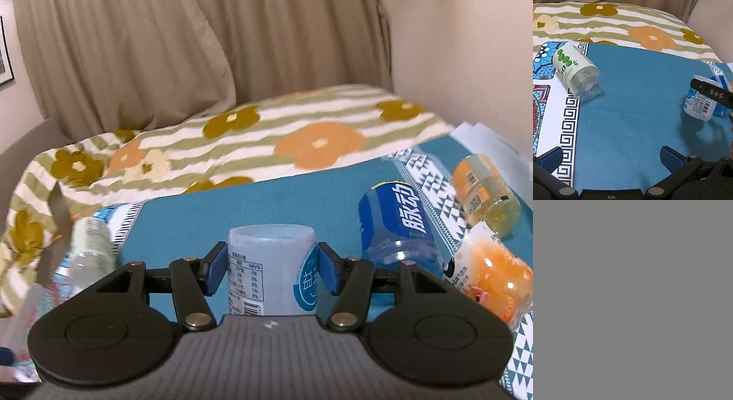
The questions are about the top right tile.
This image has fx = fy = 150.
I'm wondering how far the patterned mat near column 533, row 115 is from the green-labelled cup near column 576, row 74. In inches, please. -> 4.2
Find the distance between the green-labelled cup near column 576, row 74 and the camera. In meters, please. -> 0.237
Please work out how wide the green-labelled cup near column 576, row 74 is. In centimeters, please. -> 5.8
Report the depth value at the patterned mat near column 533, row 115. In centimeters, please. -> 24.5
